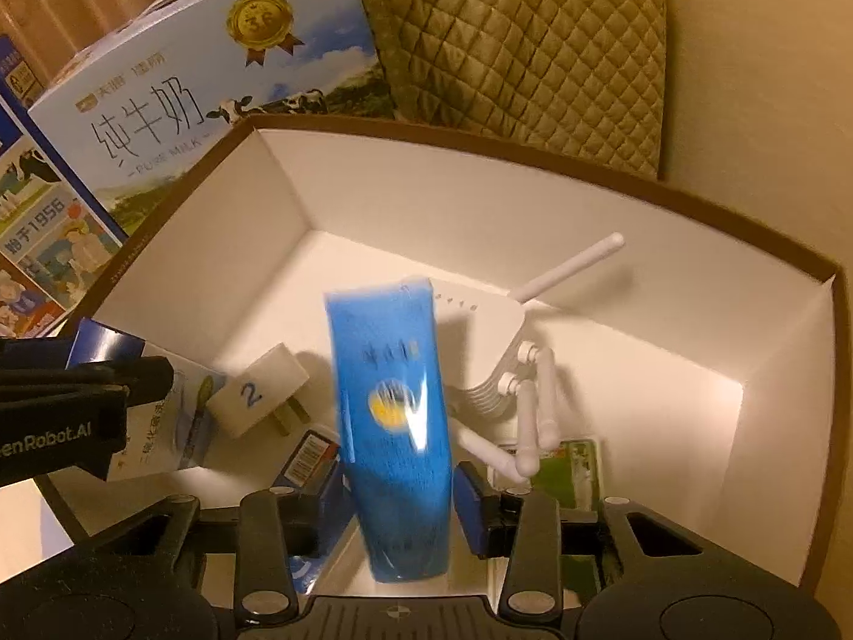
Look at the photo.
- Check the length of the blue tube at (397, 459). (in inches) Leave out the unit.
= 4.1
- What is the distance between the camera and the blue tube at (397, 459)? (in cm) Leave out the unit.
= 14.7
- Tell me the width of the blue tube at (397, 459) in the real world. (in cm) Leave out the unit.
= 3.6
